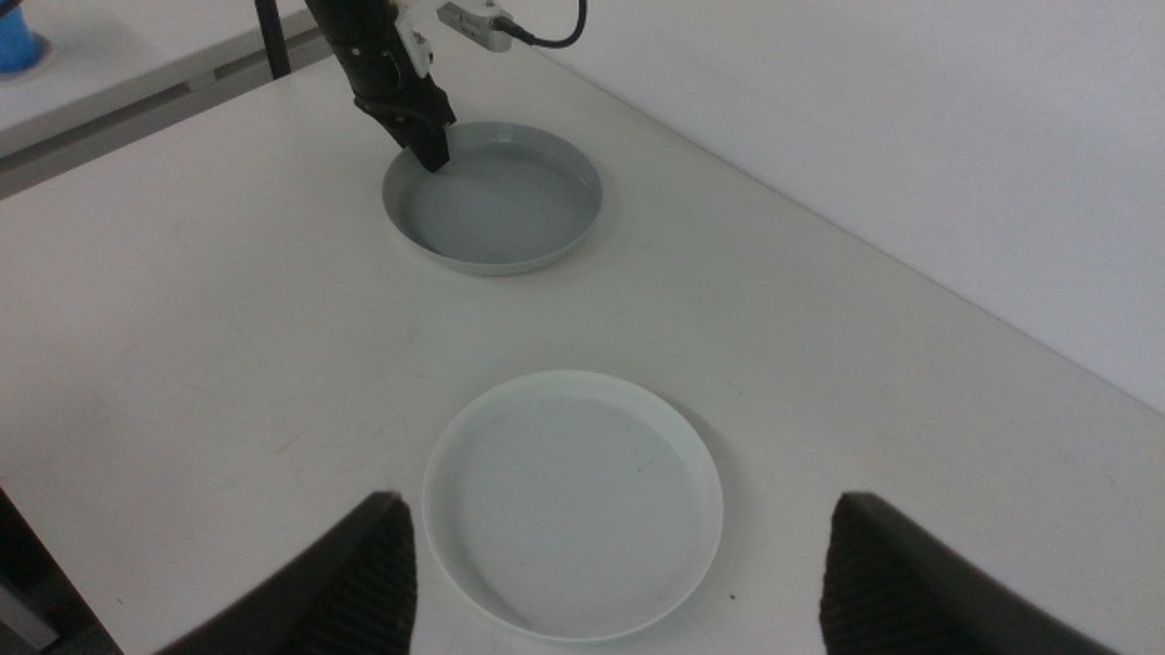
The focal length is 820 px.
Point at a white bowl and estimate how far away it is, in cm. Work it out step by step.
Position in the image: (574, 501)
Endpoints: (421, 507), (723, 507)
Span in pixels = 723 - 421 = 302 px
True span ≈ 18.9 cm
Distance from the camera = focal length · true span / span in pixels = 820 · 18.9 / 302 = 51.3 cm
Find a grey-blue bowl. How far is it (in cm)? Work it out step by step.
Position in the image: (496, 197)
Endpoints: (383, 198), (601, 198)
Span in pixels = 601 - 383 = 218 px
True span ≈ 18.3 cm
Distance from the camera = focal length · true span / span in pixels = 820 · 18.3 / 218 = 68.8 cm
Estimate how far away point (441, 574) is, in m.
0.498
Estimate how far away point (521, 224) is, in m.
0.688
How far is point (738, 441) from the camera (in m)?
0.570
